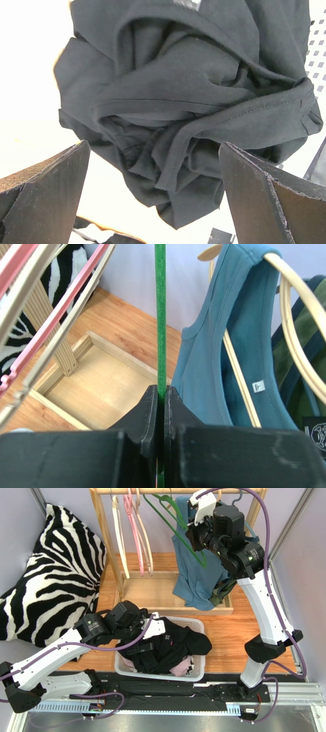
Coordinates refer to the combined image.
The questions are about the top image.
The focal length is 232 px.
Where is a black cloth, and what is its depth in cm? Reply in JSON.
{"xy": [181, 84], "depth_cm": 15.3}
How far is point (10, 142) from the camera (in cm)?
42.7
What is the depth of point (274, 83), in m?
0.171
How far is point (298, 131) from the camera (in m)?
0.176
